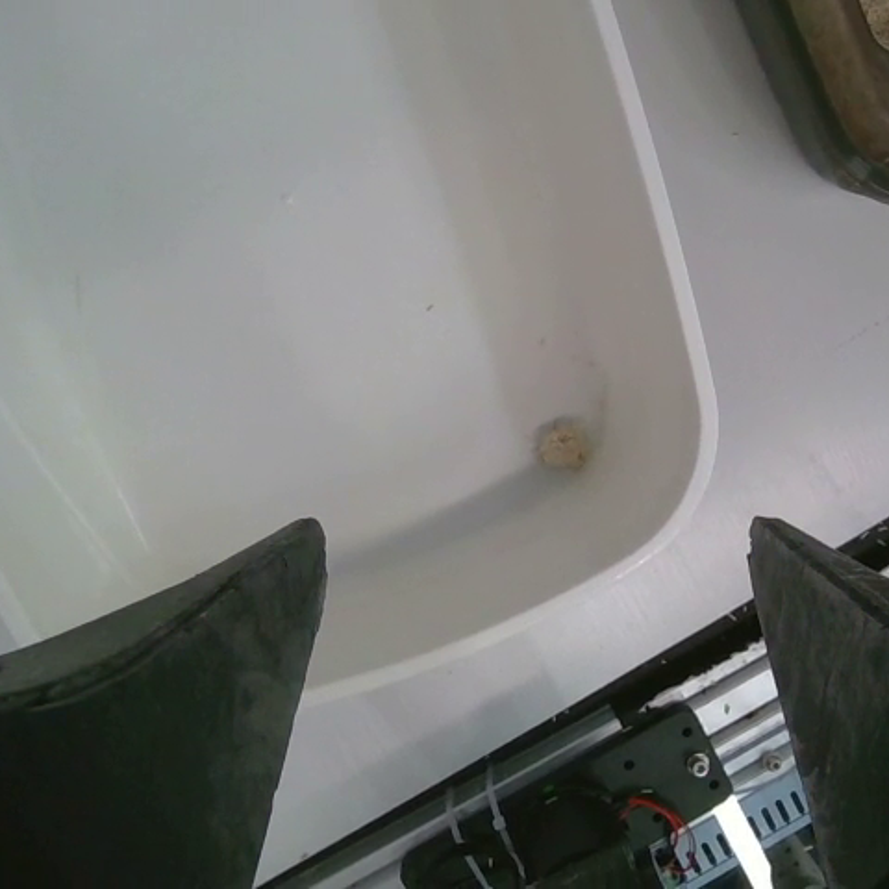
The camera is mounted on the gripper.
the white tray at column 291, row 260 left-right relation to gripper: Left
the white tray along-axis distance ahead of gripper: 24.0 cm
